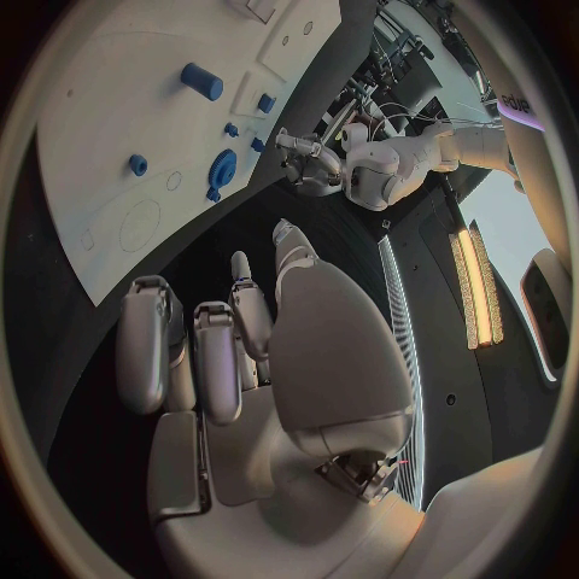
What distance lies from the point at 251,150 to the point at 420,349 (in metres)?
1.723

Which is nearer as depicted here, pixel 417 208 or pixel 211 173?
pixel 211 173

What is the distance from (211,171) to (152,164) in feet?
0.395

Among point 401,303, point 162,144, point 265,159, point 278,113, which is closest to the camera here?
point 162,144

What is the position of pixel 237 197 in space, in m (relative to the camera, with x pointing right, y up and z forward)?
(-0.131, 0.202, 0.406)

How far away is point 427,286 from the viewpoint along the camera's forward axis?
1.360m

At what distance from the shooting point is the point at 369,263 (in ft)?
6.661

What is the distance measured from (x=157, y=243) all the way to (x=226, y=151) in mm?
158

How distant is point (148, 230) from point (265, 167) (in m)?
0.377

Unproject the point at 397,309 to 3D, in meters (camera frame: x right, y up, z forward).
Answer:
(1.321, -0.187, 1.644)

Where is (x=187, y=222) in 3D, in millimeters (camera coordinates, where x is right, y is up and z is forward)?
(-177, 97, 254)

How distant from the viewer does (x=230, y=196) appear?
367mm

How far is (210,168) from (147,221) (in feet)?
0.386

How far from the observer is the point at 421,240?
5.498 feet

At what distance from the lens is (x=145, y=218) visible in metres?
0.150

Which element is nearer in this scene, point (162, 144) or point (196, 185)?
point (162, 144)

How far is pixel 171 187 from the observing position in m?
0.164

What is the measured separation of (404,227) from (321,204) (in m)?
1.474

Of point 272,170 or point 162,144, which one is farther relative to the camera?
point 272,170

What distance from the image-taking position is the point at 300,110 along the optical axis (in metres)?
0.337

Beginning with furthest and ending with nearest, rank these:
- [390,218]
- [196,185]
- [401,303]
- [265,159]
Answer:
[390,218] > [401,303] > [265,159] > [196,185]

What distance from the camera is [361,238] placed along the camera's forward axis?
7.130 ft

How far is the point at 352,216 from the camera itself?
91.19 inches
